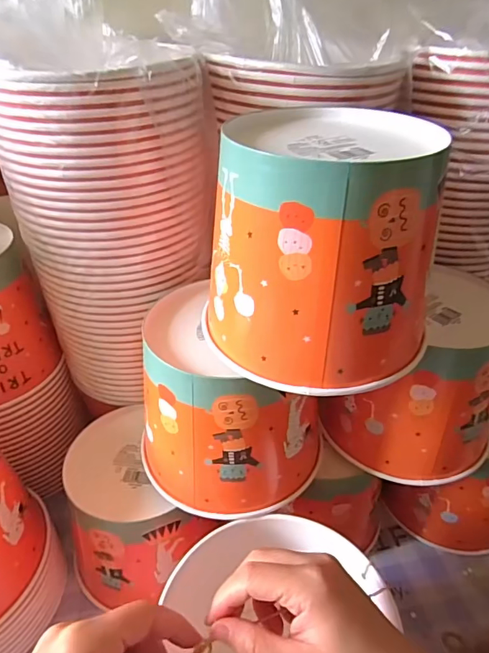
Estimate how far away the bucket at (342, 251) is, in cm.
29.2
